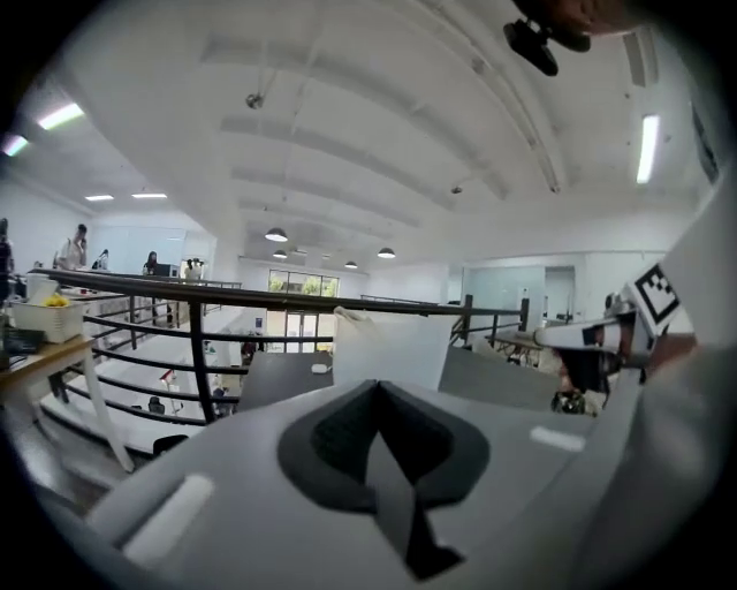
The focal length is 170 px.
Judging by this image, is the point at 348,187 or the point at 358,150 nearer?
the point at 358,150

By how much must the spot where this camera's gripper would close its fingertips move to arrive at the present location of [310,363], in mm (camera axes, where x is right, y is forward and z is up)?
(-259, 519, -220)

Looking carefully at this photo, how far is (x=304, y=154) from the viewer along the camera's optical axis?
110.81 inches

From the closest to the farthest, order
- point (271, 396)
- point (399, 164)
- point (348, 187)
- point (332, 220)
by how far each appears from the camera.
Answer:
1. point (271, 396)
2. point (399, 164)
3. point (348, 187)
4. point (332, 220)

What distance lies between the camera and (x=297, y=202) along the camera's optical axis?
4324mm

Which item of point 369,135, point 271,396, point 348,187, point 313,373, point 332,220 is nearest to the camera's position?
point 271,396

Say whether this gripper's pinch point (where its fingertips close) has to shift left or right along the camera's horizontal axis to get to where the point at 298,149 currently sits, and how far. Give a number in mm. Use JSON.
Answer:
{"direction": "left", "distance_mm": 1489}

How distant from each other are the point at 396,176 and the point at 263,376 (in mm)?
4195

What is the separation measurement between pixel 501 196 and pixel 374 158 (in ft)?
10.219

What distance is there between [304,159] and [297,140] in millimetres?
516

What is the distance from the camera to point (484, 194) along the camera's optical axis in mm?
3480

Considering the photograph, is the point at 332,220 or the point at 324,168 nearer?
the point at 324,168

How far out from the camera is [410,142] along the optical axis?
2.532m

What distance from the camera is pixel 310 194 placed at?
155.35 inches

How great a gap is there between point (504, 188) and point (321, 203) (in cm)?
468.0

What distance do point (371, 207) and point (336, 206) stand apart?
100.2 centimetres

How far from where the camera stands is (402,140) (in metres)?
2.496

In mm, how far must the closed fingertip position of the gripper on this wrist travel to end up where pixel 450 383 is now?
632

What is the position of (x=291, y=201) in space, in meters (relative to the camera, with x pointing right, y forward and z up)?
(-2.313, 4.253, 2.598)

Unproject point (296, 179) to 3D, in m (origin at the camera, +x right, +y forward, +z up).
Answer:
(-1.861, 3.494, 2.735)

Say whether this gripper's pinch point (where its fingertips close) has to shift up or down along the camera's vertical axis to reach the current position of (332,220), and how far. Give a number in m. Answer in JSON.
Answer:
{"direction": "up", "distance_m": 2.415}

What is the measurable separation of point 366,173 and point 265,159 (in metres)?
2.233

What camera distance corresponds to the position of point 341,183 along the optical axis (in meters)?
3.765

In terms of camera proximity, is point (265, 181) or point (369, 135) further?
point (265, 181)

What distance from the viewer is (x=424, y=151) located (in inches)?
106.22

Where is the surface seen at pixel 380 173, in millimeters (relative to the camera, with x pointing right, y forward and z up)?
(127, 3317, 2608)

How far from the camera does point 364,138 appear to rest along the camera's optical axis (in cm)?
252.2
